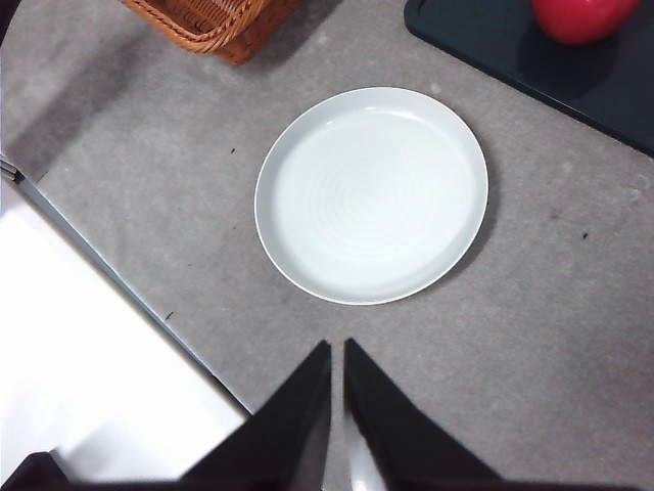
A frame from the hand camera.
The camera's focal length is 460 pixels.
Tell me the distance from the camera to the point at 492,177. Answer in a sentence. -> The distance from the camera to the point at 492,177 is 36.0 cm.
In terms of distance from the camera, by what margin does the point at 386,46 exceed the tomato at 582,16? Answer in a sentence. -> Behind the tomato at 582,16, at a greater camera distance, sits the point at 386,46, by 9.2 cm.
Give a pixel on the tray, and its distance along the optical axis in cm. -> 511,52, 38.4 cm
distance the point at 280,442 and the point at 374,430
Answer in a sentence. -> Measured point to point, the point at 280,442 and the point at 374,430 are 1.6 cm apart.
